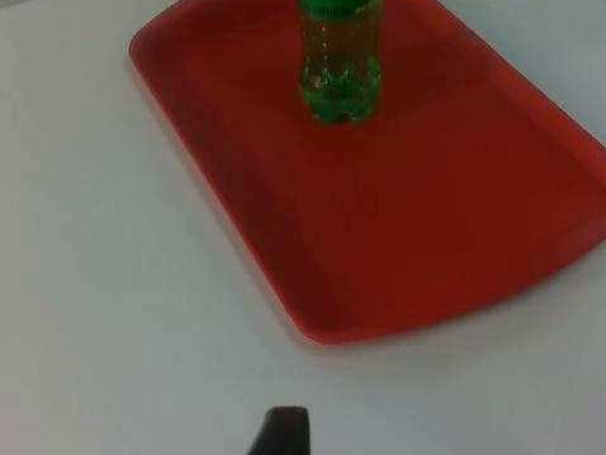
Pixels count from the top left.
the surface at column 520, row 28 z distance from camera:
66.5 cm
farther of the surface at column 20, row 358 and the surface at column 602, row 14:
the surface at column 602, row 14
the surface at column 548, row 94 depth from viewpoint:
60.6 cm
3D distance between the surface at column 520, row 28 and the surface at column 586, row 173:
17.9 cm
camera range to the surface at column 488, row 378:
44.1 cm
